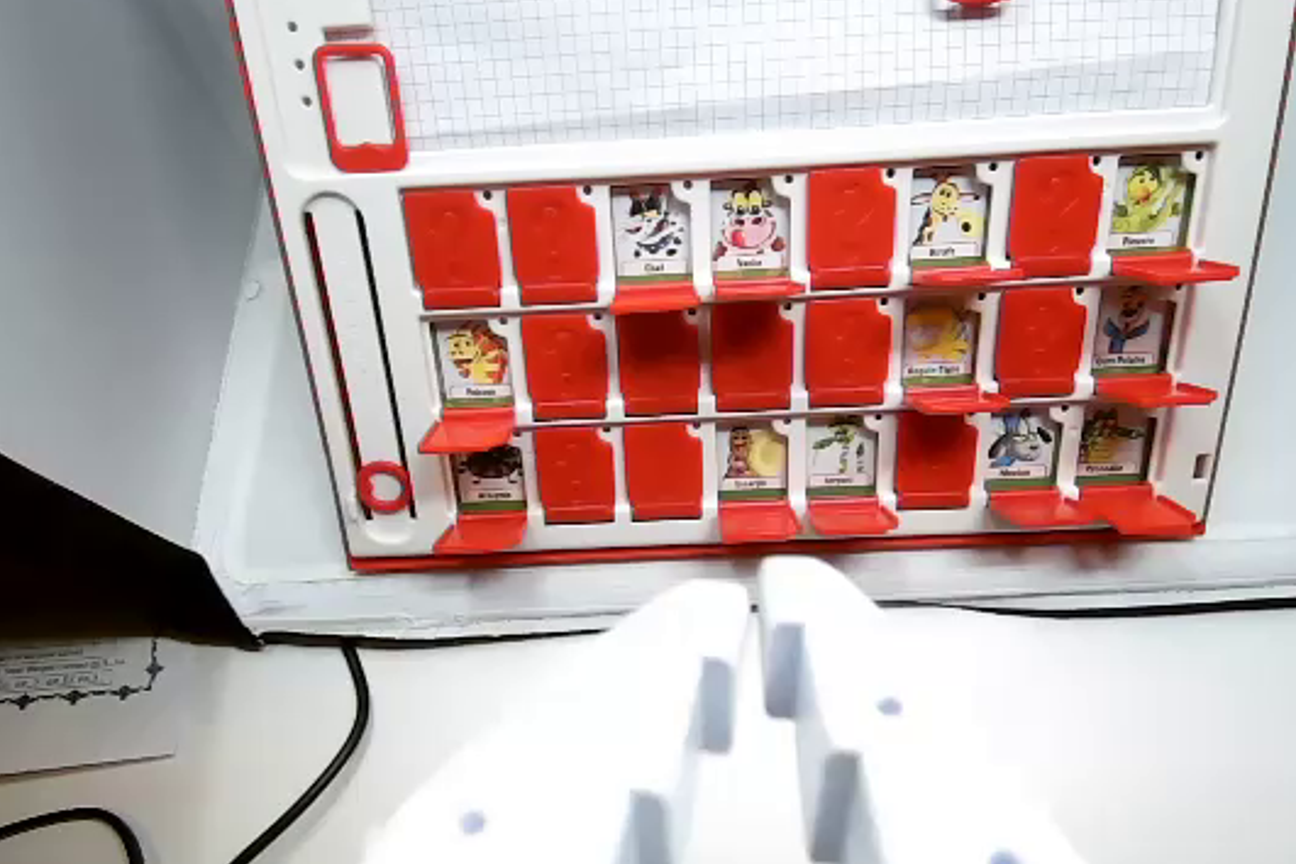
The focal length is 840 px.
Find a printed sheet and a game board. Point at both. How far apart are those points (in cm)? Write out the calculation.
Printed sheet: at (13, 687), depth: about 30.4 cm
Game board: at (757, 372), depth: about 28.3 cm
Offset in the image plane: about 28.7 cm
Depth offset = 30.4 - 28.3 = 2.1 cm
Total distance = sqrt(offset in the image plane^2 + depth offset^2) = sqrt(28.7^2 + 2.1^2) = 28.8 cm
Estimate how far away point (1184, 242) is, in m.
0.275
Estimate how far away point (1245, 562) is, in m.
0.316
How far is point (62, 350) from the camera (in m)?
0.251
